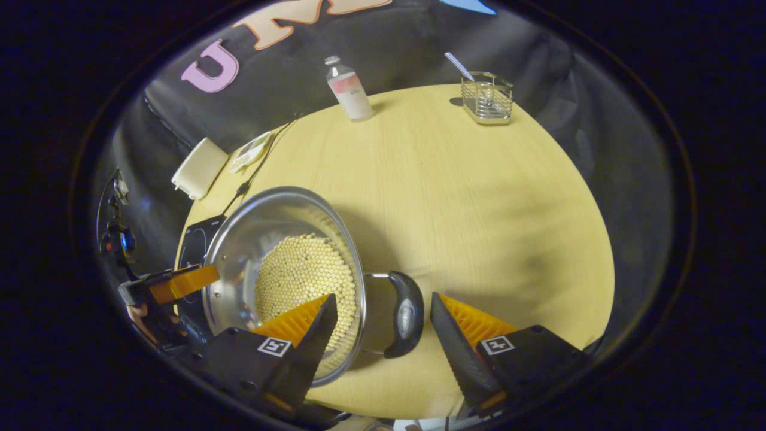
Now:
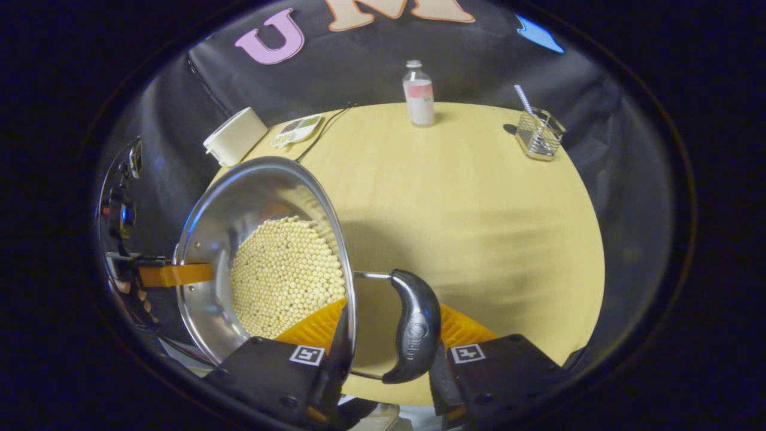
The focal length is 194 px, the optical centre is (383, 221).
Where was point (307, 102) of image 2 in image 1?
[258, 121]
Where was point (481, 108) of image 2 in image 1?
[425, 89]
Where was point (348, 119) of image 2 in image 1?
[294, 130]
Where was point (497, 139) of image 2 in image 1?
[442, 114]
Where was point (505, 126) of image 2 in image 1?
[451, 100]
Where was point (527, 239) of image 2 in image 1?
[493, 218]
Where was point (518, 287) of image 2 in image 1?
[491, 279]
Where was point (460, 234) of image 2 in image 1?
[403, 227]
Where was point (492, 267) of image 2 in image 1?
[450, 260]
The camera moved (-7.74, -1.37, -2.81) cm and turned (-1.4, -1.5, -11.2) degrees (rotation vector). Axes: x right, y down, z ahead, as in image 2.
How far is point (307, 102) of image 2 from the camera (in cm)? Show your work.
Same point in image 1: (258, 121)
Lens distortion: too large to triangulate
Depth: about 50.5 cm
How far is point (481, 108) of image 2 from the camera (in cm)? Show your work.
Same point in image 1: (425, 89)
Lens distortion: too large to triangulate
Depth: about 40.3 cm
